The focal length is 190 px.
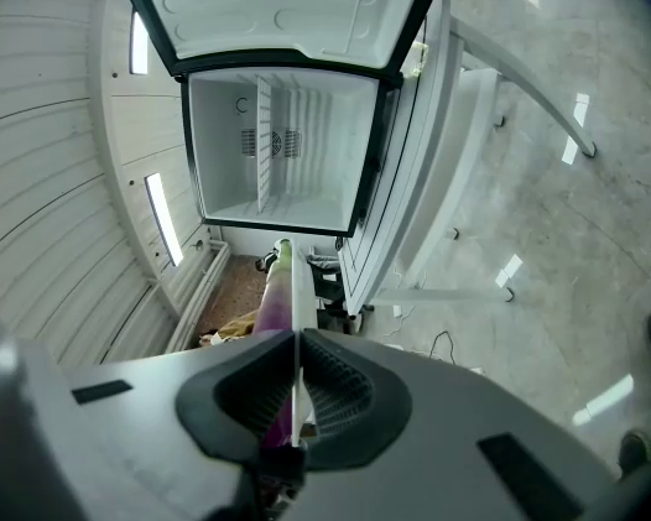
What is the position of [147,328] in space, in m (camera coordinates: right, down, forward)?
(-2.436, 1.026, 1.899)

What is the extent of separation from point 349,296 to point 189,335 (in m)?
3.20

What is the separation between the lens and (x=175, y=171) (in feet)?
6.83

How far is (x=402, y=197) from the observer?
35.2 cm

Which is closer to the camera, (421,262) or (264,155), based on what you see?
(264,155)

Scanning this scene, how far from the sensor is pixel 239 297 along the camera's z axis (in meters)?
3.35

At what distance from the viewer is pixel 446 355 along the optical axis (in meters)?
1.07

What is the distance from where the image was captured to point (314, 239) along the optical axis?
11.093ft

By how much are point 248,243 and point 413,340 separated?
3.50 m

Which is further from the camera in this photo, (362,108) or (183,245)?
(183,245)

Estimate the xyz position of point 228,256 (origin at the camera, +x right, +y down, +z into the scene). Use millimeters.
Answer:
(-2164, -57, 3843)

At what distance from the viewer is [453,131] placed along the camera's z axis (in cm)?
39.7

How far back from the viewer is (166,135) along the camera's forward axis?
1666mm

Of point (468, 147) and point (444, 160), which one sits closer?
point (468, 147)

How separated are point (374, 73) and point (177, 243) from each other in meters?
2.67

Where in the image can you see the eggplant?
(274, 302)

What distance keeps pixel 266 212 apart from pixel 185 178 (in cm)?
301.3

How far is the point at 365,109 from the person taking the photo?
35.2 centimetres
